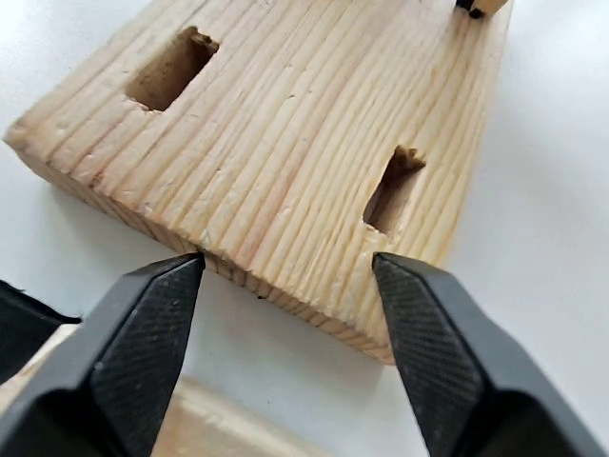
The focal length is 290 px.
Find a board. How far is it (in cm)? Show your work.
Location: (290, 140)
Edges: (137, 17), (465, 193)
Span in pixels = √((465 − 137)² + (193 − 17)²) = 372 px
True span ≈ 14.7 cm
Distance from the camera = focal length × true span / span in pixels = 290 × 14.7 / 372 = 11.5 cm
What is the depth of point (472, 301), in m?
0.06
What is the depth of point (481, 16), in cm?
15.8
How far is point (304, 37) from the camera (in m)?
0.12
